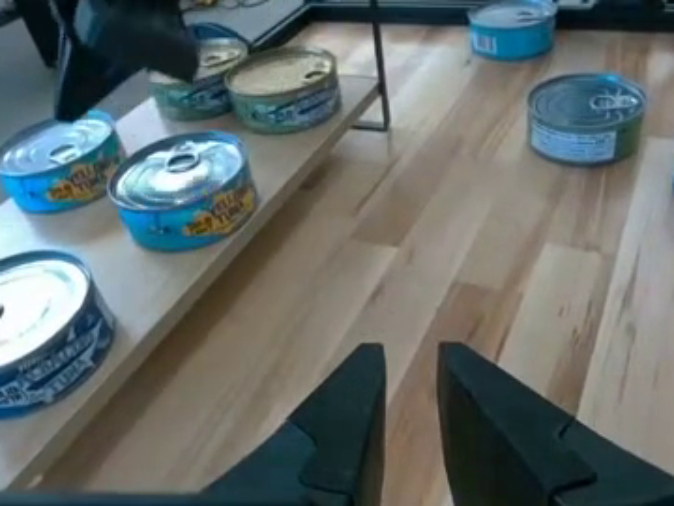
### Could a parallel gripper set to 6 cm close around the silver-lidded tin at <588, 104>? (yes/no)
No

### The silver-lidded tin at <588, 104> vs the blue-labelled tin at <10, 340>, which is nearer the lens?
Going with the blue-labelled tin.

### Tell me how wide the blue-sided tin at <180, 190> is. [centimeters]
Roughly 7.9 cm.

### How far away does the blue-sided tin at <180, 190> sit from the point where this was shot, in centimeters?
The camera is 35.0 cm from the blue-sided tin at <180, 190>.

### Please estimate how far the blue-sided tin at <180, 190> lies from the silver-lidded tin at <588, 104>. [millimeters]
Best guess: 300 mm.

